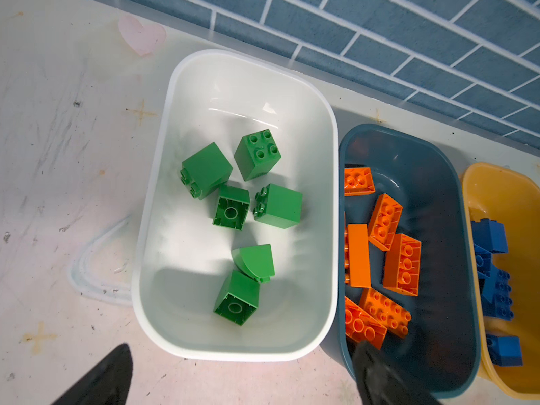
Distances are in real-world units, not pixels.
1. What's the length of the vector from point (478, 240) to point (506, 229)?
5.6 cm
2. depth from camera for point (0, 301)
15.5 cm
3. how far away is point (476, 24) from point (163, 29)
38.0 cm
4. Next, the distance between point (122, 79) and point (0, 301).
22.7 cm
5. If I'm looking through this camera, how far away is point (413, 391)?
6.7 cm
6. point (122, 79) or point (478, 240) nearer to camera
point (122, 79)
